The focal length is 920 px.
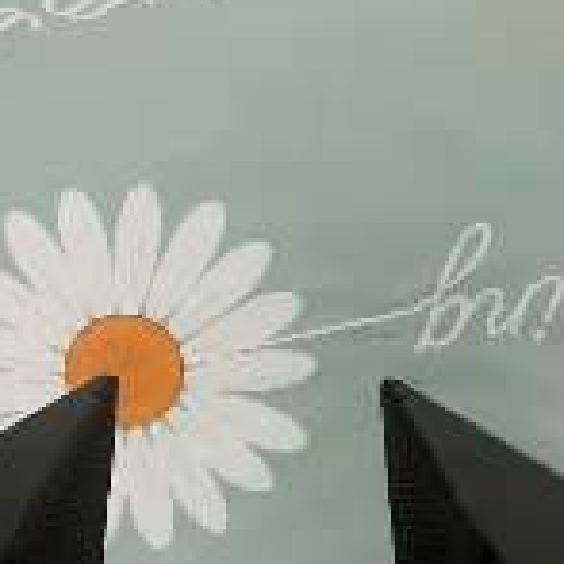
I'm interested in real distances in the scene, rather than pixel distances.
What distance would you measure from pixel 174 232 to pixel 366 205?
0.061 metres

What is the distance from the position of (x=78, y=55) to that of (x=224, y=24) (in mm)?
46

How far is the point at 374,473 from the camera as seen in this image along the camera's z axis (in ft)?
1.009

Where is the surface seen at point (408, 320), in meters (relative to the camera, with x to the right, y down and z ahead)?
(0.041, 0.012, 0.299)

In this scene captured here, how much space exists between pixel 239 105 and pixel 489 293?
100mm

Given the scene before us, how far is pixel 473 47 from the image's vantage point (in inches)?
11.20

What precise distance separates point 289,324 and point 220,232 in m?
0.037

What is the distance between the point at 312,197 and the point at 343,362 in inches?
2.16

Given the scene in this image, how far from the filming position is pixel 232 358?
0.299m

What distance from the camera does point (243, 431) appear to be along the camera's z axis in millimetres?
304

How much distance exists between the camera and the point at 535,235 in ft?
0.971

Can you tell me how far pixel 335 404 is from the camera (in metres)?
0.303

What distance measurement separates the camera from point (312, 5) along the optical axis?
11.04 inches

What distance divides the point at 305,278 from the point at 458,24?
0.301 ft

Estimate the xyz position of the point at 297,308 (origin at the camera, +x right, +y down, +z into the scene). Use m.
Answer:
(0.005, 0.009, 0.297)

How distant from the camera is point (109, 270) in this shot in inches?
11.51

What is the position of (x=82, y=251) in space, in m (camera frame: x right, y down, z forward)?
(-0.063, -0.010, 0.291)

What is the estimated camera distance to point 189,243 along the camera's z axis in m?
0.292
